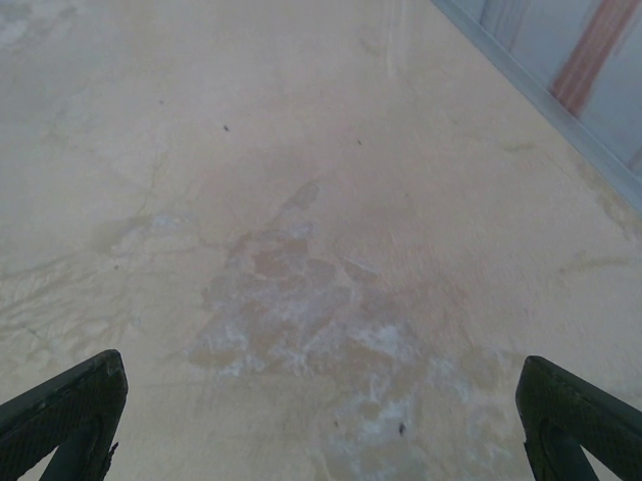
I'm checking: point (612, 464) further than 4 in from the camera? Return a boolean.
false
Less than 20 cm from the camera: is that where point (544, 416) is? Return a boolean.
true
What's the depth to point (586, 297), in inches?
7.5 in
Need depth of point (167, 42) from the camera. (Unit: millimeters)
311 mm
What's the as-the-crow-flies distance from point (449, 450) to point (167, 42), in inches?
13.0 in
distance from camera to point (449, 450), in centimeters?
15.9 cm
